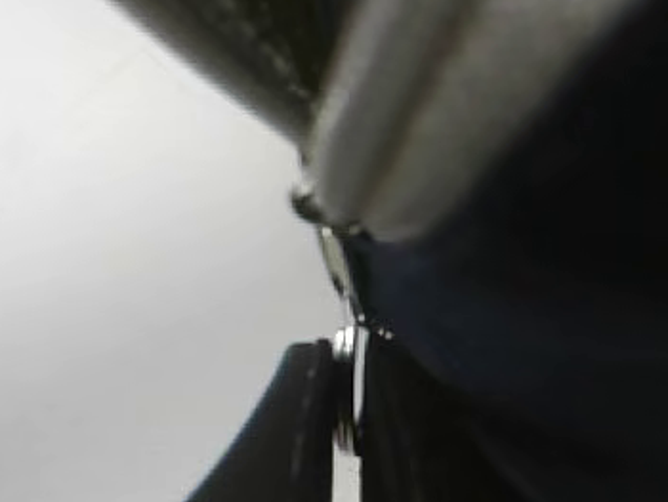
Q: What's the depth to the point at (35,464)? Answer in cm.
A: roughly 19.8 cm
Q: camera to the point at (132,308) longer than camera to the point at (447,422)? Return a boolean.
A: true
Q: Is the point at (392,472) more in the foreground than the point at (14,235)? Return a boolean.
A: true
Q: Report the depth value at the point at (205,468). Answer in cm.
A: roughly 19.1 cm
